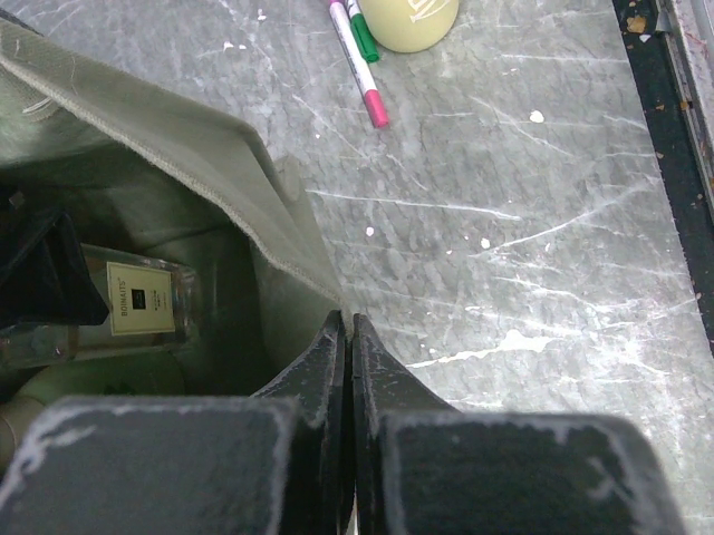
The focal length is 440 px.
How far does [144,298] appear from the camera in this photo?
345mm

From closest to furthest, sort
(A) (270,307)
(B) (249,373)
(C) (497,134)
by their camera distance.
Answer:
(A) (270,307)
(C) (497,134)
(B) (249,373)

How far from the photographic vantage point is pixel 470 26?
35.6 centimetres

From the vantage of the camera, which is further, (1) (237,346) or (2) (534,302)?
(1) (237,346)

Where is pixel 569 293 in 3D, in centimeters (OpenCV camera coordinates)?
(16.3, 1.8, 33.2)

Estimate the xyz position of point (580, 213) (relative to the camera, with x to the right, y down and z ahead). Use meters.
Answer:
(0.172, -0.044, 0.332)

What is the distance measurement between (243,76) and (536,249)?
303mm

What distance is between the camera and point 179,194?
1.180 ft

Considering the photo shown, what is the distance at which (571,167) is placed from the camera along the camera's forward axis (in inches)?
13.16

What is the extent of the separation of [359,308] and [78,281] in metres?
0.205

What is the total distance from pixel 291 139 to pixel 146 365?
0.235 meters

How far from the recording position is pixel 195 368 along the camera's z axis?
1.337 ft

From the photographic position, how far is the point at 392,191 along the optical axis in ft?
1.207

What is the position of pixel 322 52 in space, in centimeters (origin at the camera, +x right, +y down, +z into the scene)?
(-2.9, -19.4, 38.7)

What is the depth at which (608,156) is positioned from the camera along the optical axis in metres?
0.328

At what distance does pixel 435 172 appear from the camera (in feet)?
1.179

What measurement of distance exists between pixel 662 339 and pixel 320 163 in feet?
0.988

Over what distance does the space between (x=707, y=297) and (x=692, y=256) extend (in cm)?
3.1

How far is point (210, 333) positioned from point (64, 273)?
0.588ft

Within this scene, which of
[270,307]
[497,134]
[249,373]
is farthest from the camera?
[249,373]

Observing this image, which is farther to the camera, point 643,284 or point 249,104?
point 249,104

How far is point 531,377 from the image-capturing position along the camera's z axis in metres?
0.337

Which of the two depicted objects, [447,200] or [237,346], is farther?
[237,346]
